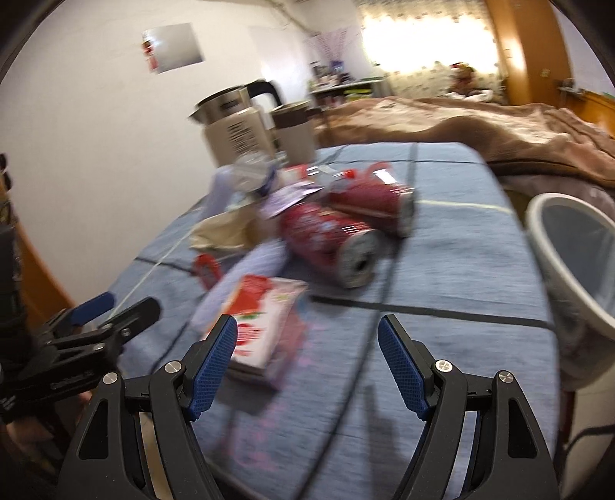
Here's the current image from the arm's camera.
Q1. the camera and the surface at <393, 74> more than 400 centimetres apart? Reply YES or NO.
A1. NO

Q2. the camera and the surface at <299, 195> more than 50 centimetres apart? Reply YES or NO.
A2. NO

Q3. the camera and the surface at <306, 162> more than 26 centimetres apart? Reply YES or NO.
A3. YES

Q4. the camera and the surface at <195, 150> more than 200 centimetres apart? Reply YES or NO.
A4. NO

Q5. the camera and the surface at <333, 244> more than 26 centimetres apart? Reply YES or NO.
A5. NO

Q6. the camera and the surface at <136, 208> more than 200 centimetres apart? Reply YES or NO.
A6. NO

